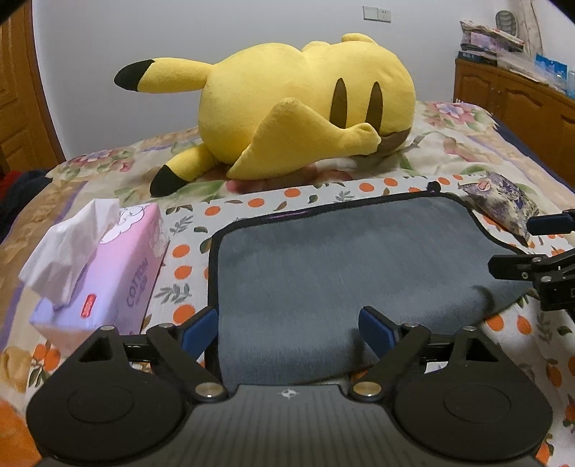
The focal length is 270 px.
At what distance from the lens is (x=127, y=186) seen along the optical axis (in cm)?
46.5

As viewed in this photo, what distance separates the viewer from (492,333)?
0.558ft

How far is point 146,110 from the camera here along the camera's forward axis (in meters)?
1.19

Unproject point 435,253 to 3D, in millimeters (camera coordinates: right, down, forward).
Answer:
(137, 4, 227)

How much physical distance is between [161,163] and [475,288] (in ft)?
2.00

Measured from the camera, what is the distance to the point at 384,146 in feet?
1.31

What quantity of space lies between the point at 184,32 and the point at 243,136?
1204mm

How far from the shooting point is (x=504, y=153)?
0.50 metres

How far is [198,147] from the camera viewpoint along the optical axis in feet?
1.45

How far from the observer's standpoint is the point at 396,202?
0.30m

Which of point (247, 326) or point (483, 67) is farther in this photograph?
point (483, 67)

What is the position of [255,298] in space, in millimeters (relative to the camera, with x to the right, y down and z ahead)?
(-26, 38, 203)

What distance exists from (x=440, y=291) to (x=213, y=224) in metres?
0.25

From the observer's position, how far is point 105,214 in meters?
0.21

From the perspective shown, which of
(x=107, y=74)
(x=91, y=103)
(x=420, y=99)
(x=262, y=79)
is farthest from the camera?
(x=420, y=99)

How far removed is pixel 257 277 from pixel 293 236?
6.2 cm

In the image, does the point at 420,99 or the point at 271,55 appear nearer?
the point at 271,55

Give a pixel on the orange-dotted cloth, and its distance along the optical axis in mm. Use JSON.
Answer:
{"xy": [187, 248], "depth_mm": 279}
